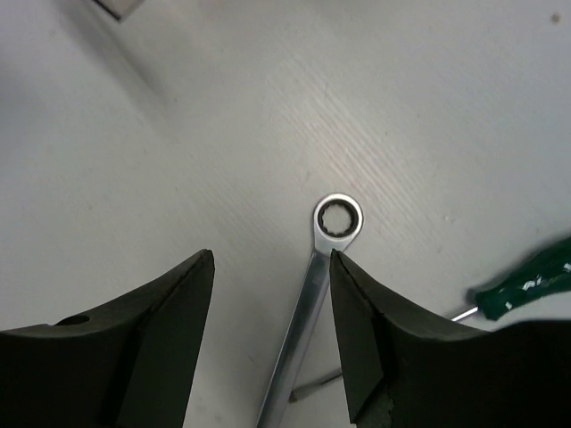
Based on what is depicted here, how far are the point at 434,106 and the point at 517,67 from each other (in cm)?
6.3

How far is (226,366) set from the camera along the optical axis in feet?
0.866

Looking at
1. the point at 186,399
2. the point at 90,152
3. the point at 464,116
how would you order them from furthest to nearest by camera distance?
1. the point at 90,152
2. the point at 464,116
3. the point at 186,399

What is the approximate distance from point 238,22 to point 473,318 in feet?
0.912

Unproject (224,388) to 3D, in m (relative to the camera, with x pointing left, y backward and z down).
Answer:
(0.047, -0.264, 0.128)

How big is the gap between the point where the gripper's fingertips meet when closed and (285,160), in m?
0.126

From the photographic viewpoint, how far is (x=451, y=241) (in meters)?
0.248

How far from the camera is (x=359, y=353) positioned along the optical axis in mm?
93

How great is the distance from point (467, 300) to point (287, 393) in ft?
0.482

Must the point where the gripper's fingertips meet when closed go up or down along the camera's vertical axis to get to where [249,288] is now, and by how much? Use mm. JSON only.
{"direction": "down", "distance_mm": 35}

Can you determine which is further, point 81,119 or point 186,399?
point 81,119

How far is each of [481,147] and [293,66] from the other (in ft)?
0.487

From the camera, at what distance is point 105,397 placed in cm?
6.5

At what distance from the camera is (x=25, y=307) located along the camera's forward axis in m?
0.280

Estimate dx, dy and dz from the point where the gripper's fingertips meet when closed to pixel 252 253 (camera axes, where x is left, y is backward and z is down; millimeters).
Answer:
(19, -113, 9)

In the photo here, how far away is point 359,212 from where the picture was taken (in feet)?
0.819

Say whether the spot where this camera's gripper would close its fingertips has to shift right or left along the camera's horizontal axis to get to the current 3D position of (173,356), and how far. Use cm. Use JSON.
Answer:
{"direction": "left", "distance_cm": 2.6}

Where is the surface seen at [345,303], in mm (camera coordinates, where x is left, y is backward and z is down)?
(-19, -112, 27)

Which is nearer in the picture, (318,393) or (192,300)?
(192,300)

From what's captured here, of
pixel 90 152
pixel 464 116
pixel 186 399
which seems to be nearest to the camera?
pixel 186 399

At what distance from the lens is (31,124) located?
279mm

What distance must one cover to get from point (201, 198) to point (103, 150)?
8.9cm

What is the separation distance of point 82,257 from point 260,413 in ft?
0.603

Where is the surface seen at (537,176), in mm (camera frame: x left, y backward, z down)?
(-177, -243, -30)

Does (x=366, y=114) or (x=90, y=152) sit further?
(x=90, y=152)

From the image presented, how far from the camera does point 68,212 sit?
27.6 centimetres

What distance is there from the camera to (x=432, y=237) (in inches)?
9.83
